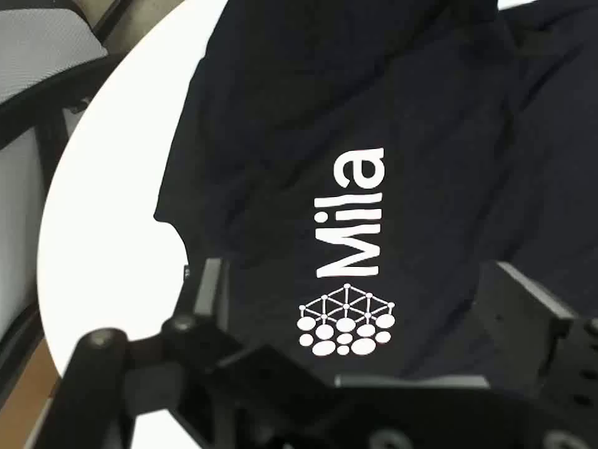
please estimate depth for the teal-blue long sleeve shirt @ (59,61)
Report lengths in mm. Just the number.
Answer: no teal-blue long sleeve shirt in this image
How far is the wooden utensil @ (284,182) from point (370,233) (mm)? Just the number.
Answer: not in the image
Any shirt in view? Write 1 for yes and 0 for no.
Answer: 1
